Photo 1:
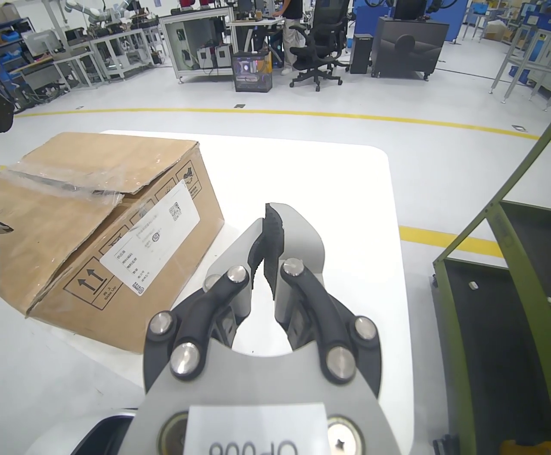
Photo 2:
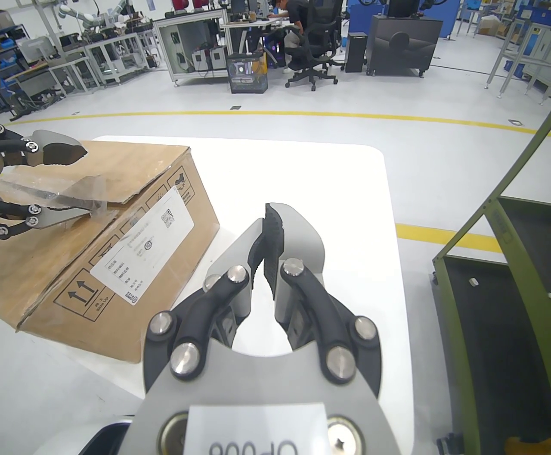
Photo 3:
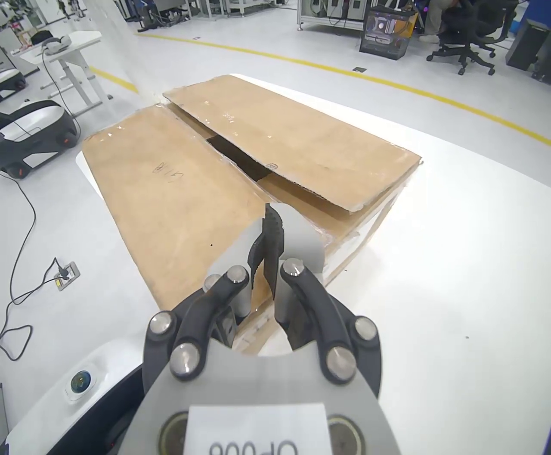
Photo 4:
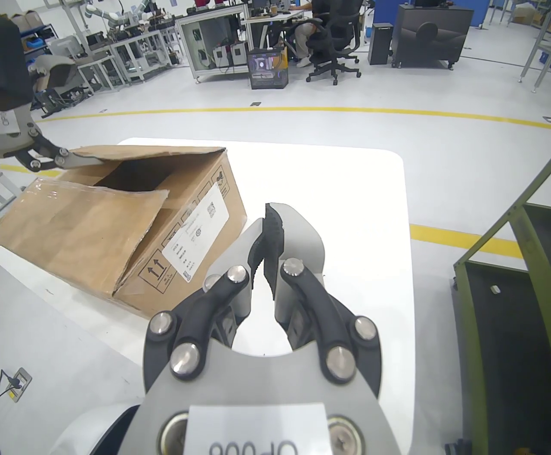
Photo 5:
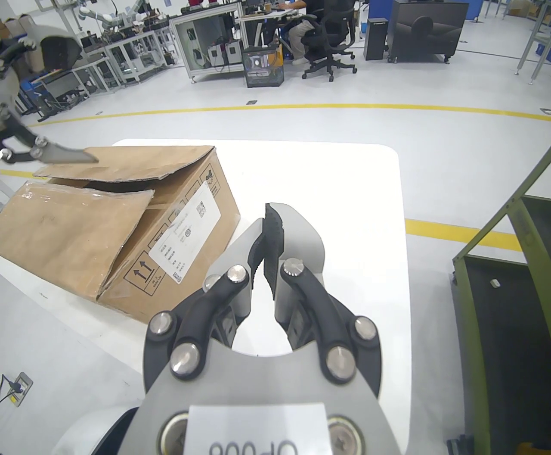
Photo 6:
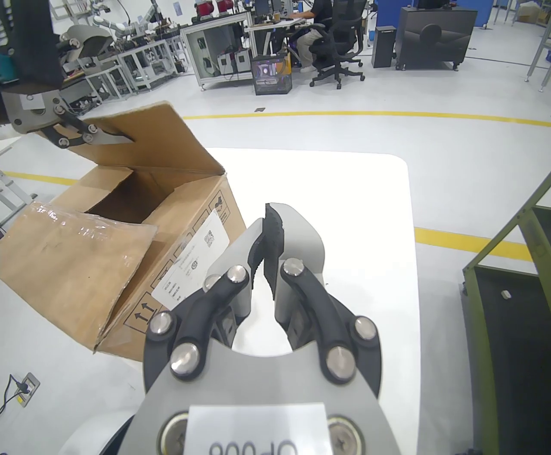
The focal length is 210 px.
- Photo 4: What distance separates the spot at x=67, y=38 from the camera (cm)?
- around 360.3 cm
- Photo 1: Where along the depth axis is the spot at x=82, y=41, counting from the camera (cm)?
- around 347.6 cm
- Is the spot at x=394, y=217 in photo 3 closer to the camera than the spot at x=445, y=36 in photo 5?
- yes
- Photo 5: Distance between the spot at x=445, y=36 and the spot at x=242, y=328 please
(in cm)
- around 367.9 cm
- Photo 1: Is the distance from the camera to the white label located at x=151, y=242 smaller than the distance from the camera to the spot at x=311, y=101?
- yes
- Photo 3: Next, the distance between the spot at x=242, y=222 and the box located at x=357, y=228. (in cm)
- around 9.2 cm
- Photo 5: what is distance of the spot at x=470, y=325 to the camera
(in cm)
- around 62.1 cm
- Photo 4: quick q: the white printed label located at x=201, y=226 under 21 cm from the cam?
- no
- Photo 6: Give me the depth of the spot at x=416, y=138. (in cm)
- around 152.3 cm
